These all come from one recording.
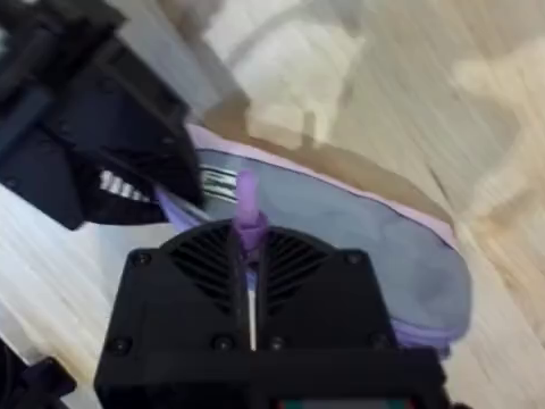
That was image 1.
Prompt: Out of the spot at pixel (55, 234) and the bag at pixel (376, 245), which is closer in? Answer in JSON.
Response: {"result": "bag at pixel (376, 245)"}

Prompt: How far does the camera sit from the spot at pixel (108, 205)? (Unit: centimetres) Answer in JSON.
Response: {"result_cm": 22.2}

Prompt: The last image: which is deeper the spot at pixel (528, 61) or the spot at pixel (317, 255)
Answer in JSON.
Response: {"result": "spot at pixel (528, 61)"}

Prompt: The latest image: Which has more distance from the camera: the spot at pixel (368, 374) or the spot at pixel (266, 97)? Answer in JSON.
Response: {"result": "spot at pixel (266, 97)"}

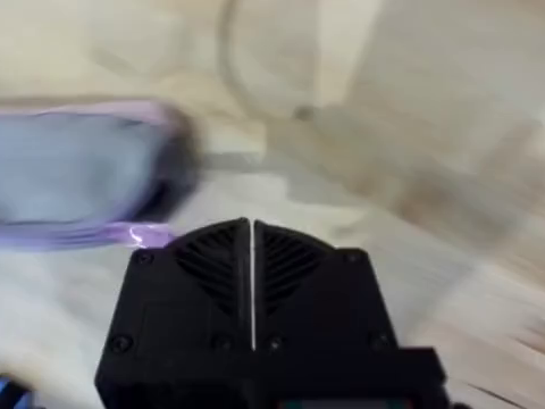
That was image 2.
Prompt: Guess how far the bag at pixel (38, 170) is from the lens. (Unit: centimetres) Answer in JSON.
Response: {"result_cm": 23.9}

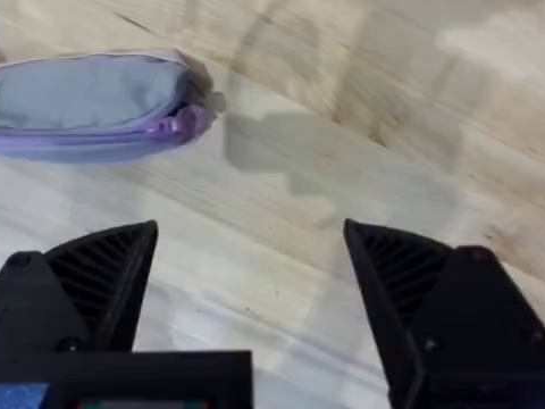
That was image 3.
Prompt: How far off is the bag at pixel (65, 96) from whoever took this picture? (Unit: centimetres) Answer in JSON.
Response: {"result_cm": 30.1}

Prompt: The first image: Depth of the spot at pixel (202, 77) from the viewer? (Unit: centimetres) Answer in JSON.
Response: {"result_cm": 28.7}

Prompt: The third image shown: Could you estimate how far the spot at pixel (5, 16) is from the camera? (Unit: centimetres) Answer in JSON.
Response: {"result_cm": 33.8}

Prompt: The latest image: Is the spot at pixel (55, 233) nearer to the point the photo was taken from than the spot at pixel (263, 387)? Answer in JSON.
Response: {"result": true}

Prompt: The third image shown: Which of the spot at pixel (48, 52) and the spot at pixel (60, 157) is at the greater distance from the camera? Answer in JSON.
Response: {"result": "spot at pixel (48, 52)"}

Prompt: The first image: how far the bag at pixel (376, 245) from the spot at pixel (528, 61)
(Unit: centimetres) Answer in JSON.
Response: {"result_cm": 14.1}

